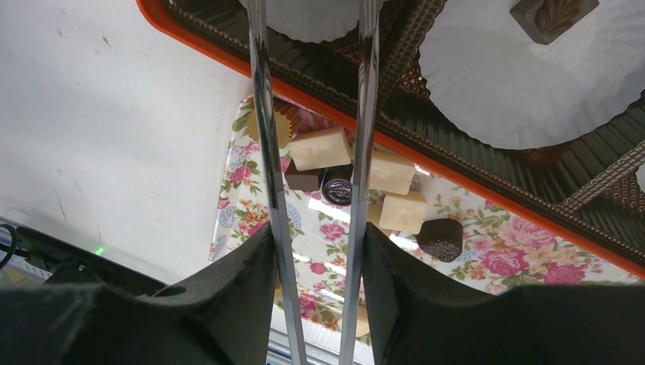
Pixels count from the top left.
Q: Suppose two grippers wait at opposite side edges of the image. Which one, right or left, has the shorter reach to the flowered tray at pixel x=516, y=255?
A: right
Q: If a vertical line through the gripper splits the frame and I delete the piece lacking the brown block at pixel x=544, y=17, is it the right or left piece that gets deleted?
A: left
